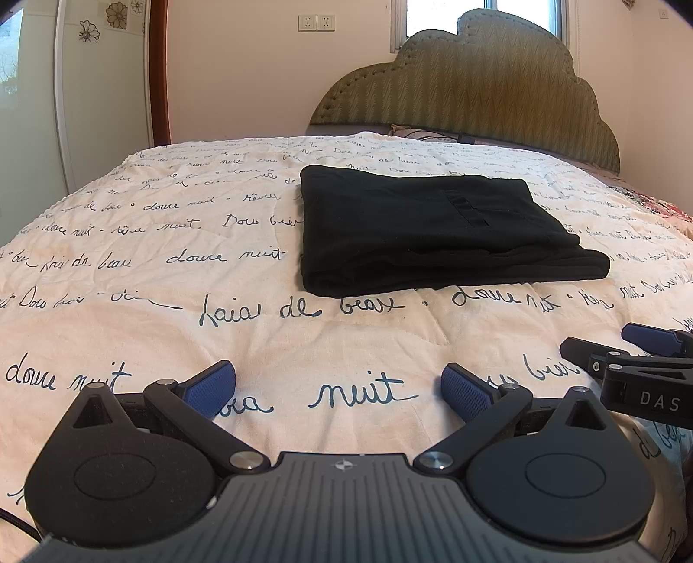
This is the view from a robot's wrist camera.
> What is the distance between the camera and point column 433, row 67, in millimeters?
~1210 millimeters.
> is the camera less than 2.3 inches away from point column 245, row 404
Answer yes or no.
No.
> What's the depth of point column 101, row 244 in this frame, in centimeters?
~24 centimeters.
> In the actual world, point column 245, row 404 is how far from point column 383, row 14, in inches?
~67 inches.
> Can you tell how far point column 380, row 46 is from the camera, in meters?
~1.20 meters.
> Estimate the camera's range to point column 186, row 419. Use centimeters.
~7 centimeters.
